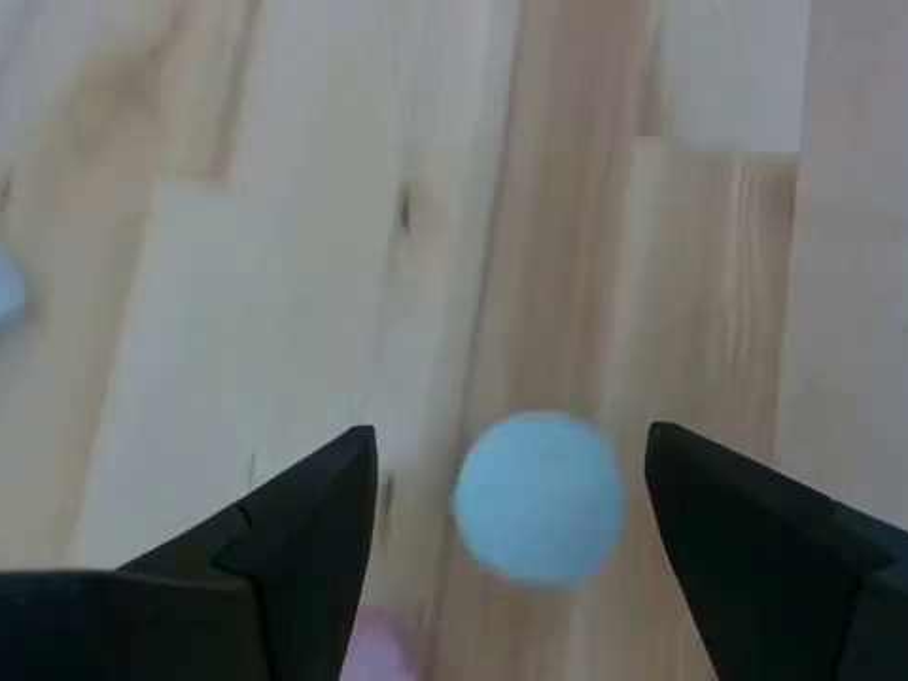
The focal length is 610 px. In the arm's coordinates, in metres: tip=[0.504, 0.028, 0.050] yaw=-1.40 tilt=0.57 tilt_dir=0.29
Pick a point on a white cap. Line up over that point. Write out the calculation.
White cap: at (534, 496)
Going straight down, the gripper lands at: (511, 453)
Offset right in the picture ≈ 0.004 m
Offset up in the picture ≈ -0.007 m
Picture right, in the arm's axes = (cos(yaw), sin(yaw)) = (cos(-1.40), sin(-1.40)) = (0.170, -0.985)
Picture up, in the arm's axes = (-sin(yaw), cos(yaw)) = (0.985, 0.170)
Move = offset right · picture right + offset up · picture up = 0.004 · (0.170, -0.985) + (-0.007) · (0.985, 0.170) = (-0.006, -0.005) m
Target = tip + move = (0.504, 0.028) + (-0.006, -0.005) = (0.498, 0.023) m
Distance to move = √((-0.006)² + (-0.005)²) = 0.008 m
Lined up to begin with (within 0.02 m)? 0.008 < 0.02, so yes
